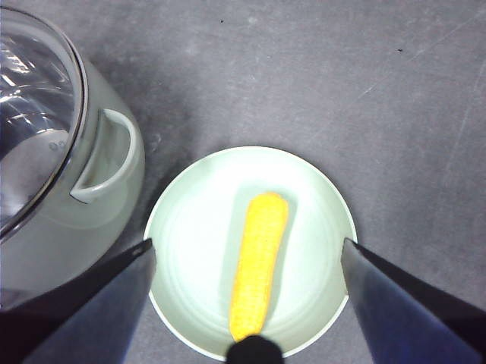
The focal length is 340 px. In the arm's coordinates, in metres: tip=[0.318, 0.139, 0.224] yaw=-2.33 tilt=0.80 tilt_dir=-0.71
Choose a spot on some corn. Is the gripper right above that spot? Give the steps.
Corn: at (267, 212)
Going straight down, the gripper lands at: (257, 296)
Offset right in the image ≈ 0.009 m
Offset up in the image ≈ 0.072 m
Image right, in the arm's axes = (cos(yaw), sin(yaw)) = (cos(-2.33), sin(-2.33)) = (-0.688, -0.725)
Image up, in the arm's axes = (-sin(yaw), cos(yaw)) = (0.725, -0.688)
Move = offset right × image right + offset up × image up = 0.009 × (-0.688, -0.725) + 0.072 × (0.725, -0.688) = (0.046, -0.056) m
Goal = tip + move = (0.318, 0.139) + (0.046, -0.056) = (0.364, 0.083) m
Distance to move = √(0.046² + (-0.056)²) = 0.072 m
Lined up (within 0.02 m)? 0.072 ≥ 0.02, so no
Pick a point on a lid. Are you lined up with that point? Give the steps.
Lid: at (41, 90)
Going straight down, the gripper lands at: (257, 296)
Offset right in the image ≈ -0.225 m
Offset up in the image ≈ 0.202 m
Image right, in the arm's axes = (cos(yaw), sin(yaw)) = (cos(-2.33), sin(-2.33)) = (-0.688, -0.725)
Image up, in the arm's axes = (-sin(yaw), cos(yaw)) = (0.725, -0.688)
Move = offset right × image right + offset up × image up = -0.225 × (-0.688, -0.725) + 0.202 × (0.725, -0.688) = (0.301, 0.024) m
Goal = tip + move = (0.318, 0.139) + (0.301, 0.024) = (0.619, 0.163) m
Distance to move = √(0.301² + 0.024²) = 0.302 m
Lined up (within 0.02 m)? 0.302 ≥ 0.02, so no
